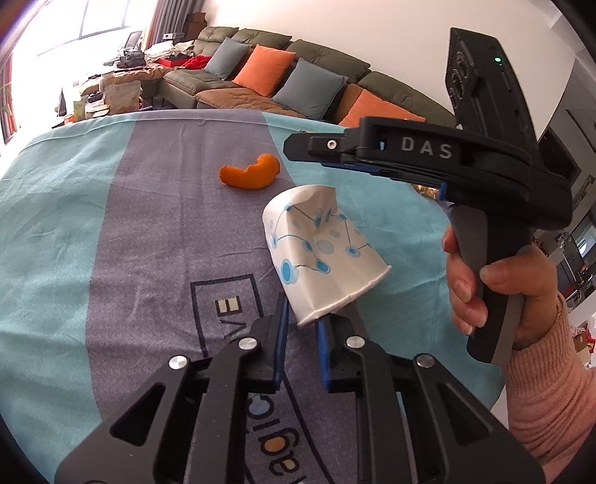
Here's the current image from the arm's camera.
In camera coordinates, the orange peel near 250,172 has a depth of 18 centimeters.
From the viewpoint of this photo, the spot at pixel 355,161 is 10 centimeters away.
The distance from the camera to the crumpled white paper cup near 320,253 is 12 centimeters.
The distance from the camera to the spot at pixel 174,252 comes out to 13 centimeters.
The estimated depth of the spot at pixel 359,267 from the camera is 13 centimeters.
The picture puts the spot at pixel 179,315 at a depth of 11 centimeters.
